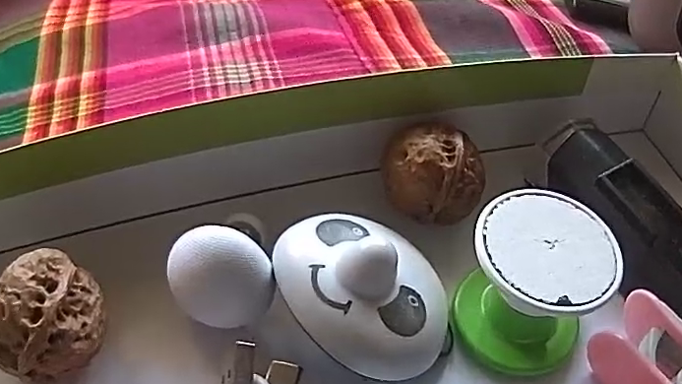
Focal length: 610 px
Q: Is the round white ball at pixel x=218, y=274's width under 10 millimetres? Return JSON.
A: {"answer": false}
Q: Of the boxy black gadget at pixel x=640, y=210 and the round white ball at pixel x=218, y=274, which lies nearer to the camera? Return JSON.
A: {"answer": "round white ball"}
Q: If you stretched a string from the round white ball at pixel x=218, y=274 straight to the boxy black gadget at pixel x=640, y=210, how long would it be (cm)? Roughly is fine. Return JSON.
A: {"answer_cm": 11}
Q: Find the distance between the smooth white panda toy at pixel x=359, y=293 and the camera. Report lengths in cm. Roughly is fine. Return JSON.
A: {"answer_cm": 13}
